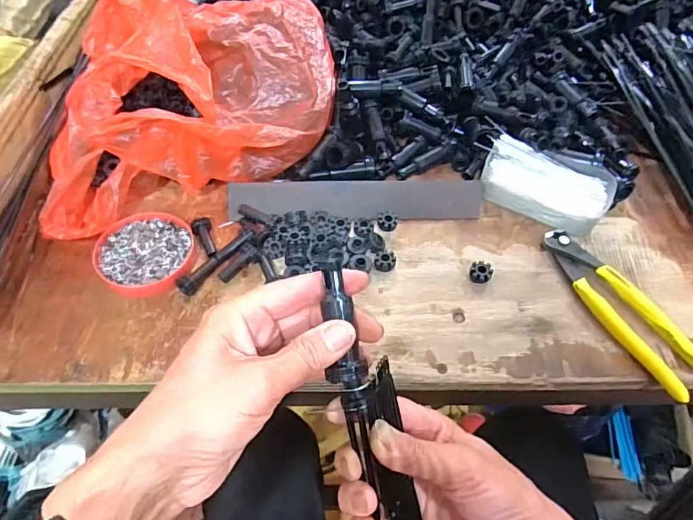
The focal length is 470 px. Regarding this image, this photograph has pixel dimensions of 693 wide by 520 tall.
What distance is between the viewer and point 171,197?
1.517ft

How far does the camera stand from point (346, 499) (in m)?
0.255

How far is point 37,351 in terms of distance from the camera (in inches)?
14.17

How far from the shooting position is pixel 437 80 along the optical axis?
19.86 inches

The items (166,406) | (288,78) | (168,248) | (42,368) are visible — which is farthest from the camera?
(288,78)

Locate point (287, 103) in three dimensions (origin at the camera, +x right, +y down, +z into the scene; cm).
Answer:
(-5.8, -15.4, 46.0)

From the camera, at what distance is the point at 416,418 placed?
0.288m

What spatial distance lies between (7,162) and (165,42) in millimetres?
169

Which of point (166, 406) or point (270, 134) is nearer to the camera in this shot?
point (166, 406)

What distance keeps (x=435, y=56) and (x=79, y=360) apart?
46.3cm

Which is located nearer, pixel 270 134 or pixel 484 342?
pixel 484 342

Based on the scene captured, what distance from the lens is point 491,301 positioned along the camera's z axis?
15.87 inches

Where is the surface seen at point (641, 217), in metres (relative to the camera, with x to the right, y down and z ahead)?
(0.299, -0.044, 0.475)

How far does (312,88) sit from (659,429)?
82.2 cm

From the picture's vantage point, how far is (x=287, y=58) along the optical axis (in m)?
0.464

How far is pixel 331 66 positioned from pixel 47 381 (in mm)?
393

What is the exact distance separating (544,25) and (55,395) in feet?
2.184

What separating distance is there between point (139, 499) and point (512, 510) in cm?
19.0

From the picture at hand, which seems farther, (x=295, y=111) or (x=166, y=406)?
(x=295, y=111)

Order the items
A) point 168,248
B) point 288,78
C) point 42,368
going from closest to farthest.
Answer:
point 42,368, point 168,248, point 288,78

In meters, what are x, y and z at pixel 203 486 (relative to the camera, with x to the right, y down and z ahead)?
(-0.066, 0.105, 0.217)

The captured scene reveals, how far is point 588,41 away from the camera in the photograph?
57.7 centimetres

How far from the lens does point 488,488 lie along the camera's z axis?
25.1cm
